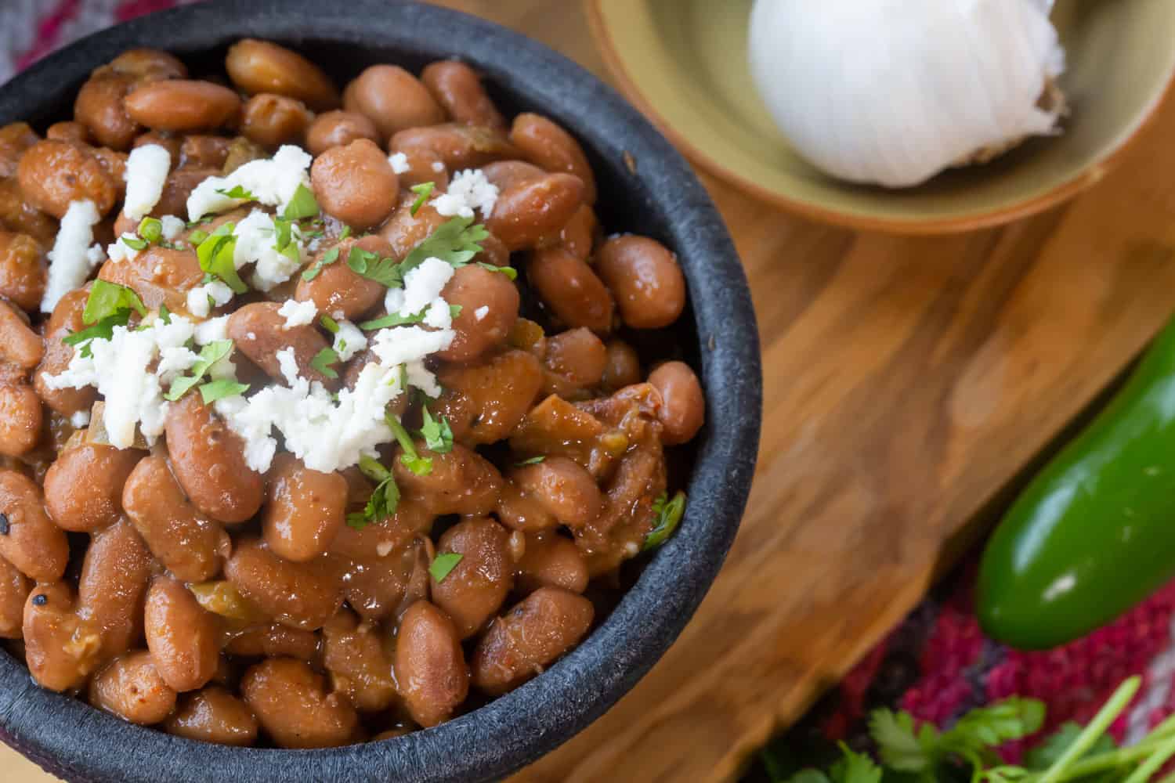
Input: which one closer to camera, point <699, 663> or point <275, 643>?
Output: Point <275, 643>.
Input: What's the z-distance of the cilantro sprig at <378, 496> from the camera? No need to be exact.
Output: Roughly 19 cm.
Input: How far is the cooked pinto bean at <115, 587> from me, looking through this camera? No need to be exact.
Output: Roughly 19 cm.
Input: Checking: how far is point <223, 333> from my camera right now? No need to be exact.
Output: Roughly 19 cm.
